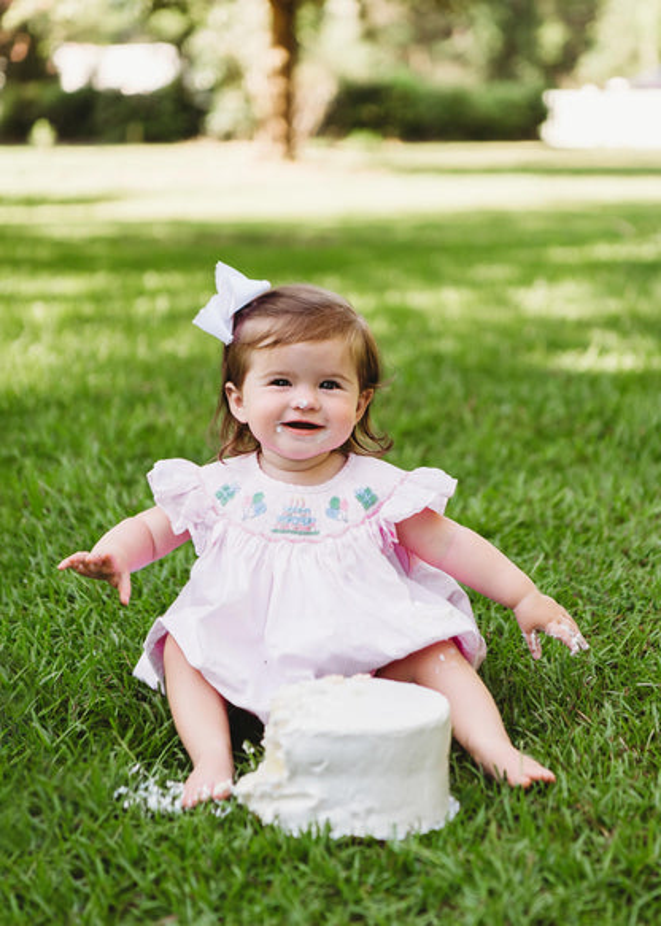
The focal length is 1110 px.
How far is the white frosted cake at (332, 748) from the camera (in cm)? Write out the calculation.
Opposite edges: (233, 790), (450, 790)
True size ≈ 31.3 cm
Size in pixels = 450 - 233 = 217 px
Distance = focal length * true size / size in pixels = 1110 * 31.3 / 217 = 160.1 cm
